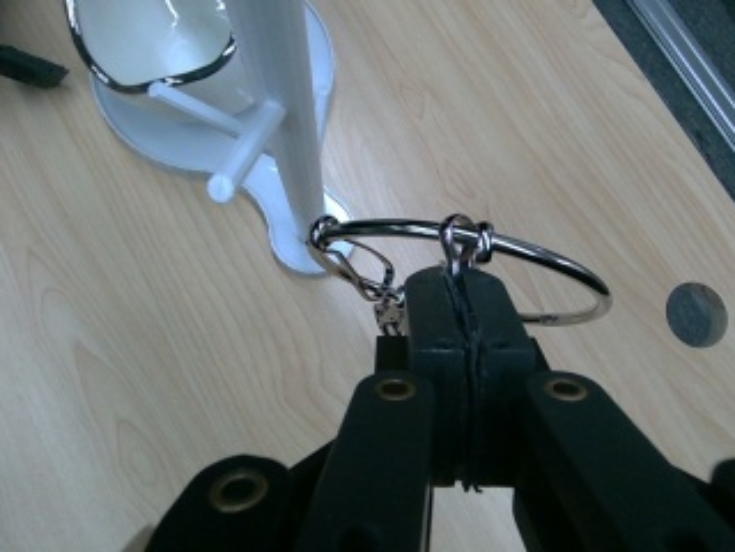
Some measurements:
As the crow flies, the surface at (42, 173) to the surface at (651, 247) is 17.1 inches.
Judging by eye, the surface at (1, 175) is 13.8 inches from the camera.
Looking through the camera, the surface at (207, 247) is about 13.6 inches away.
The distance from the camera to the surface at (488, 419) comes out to 3.1 inches.
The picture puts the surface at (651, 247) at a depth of 14.2 inches.
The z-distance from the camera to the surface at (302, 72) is 5.9 inches.
